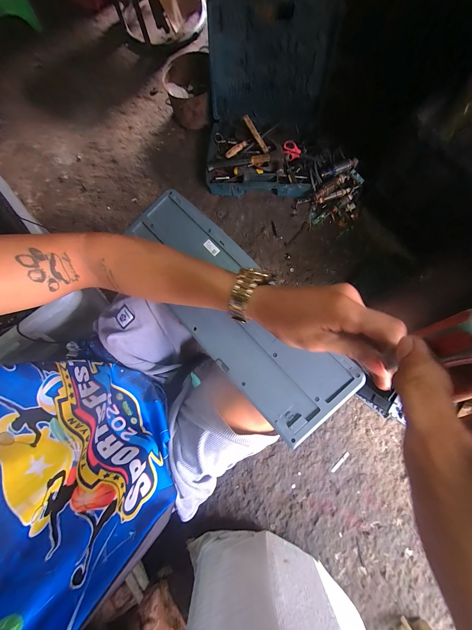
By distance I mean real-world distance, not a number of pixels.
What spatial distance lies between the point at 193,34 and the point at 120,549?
1.64 metres

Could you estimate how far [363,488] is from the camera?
0.66 meters

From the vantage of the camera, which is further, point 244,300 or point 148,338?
point 148,338

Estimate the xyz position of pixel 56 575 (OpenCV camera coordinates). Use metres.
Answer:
(-0.135, 0.196, 0.167)

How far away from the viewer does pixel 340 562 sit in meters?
0.62

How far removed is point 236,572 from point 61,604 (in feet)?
1.63

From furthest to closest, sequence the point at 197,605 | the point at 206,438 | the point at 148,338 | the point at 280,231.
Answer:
the point at 280,231 > the point at 197,605 > the point at 148,338 > the point at 206,438

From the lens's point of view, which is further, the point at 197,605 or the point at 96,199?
the point at 96,199

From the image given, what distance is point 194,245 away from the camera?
1.215 ft

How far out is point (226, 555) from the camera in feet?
1.81

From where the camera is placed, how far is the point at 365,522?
0.64m

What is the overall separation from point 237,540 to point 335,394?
0.57 metres

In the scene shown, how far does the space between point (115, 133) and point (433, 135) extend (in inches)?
45.29

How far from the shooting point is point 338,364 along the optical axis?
1.024 feet

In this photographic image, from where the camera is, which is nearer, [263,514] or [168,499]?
[168,499]

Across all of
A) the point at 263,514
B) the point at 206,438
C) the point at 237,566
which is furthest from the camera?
the point at 263,514

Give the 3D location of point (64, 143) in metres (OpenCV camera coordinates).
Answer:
(-0.707, -0.705, 0.918)

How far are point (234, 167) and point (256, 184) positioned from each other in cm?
10.3

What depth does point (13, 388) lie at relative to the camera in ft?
0.72

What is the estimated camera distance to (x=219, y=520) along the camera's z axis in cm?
65.5

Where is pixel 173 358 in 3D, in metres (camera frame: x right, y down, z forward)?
(-0.150, 0.104, 0.537)

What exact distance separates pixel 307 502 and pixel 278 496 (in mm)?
85

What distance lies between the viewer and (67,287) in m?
0.26
